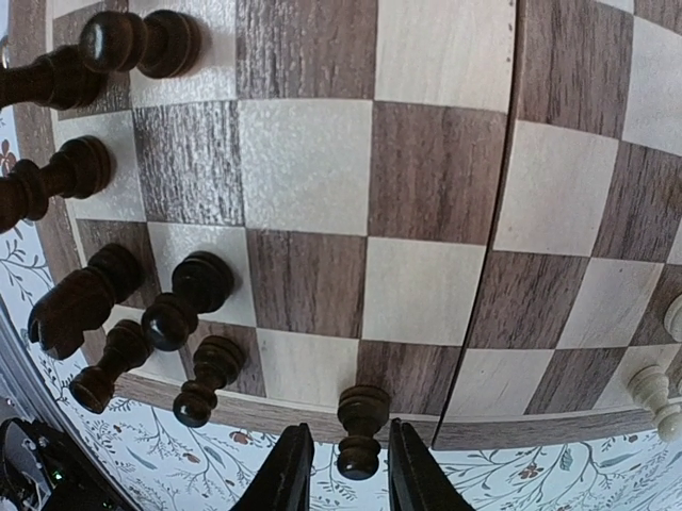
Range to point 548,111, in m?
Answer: 0.065
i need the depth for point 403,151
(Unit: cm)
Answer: 7.4
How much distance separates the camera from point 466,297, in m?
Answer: 0.087
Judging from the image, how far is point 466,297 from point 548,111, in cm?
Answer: 4.9
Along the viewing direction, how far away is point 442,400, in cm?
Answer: 10.5
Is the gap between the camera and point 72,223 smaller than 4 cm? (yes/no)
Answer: No.
